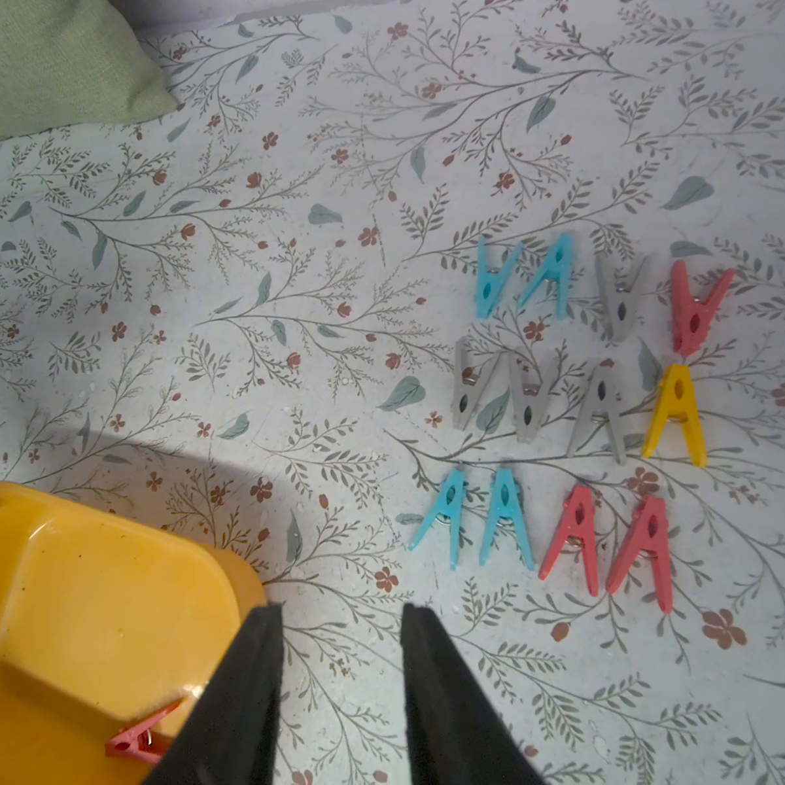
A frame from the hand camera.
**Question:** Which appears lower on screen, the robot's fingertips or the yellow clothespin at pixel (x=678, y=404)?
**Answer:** The robot's fingertips.

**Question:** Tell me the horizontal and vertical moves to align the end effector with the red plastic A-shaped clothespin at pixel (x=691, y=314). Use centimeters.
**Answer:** 21 cm right and 0 cm up.

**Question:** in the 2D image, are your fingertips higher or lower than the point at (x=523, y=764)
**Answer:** Higher.

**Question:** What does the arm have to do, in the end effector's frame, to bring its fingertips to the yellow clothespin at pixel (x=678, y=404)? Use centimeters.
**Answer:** 20 cm right, 4 cm down and 16 cm forward.

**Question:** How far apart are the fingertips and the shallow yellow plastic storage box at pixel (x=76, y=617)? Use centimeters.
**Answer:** About 33 cm.

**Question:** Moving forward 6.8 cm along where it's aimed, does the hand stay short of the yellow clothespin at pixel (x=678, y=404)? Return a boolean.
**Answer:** True

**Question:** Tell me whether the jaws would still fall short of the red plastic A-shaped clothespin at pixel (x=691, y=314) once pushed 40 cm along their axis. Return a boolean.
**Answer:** False

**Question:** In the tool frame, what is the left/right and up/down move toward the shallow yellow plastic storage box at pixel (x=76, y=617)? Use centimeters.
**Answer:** 20 cm left and 21 cm down.

